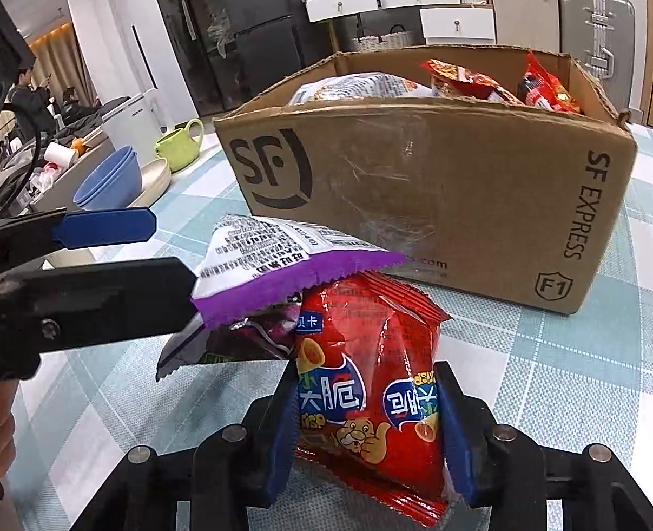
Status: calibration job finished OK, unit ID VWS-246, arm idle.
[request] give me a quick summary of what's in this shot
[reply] Black and blue grippers are around snack packets on a checkered tablecloth, with an open cardboard box of more snacks behind them.
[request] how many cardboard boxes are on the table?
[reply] There is one cardboard box.
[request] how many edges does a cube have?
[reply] 12 edges
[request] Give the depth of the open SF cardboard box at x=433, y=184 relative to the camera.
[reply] about 0.124 metres
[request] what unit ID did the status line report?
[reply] The unit ID is VWS-246.
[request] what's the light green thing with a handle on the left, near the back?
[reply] a mug or small pitcher
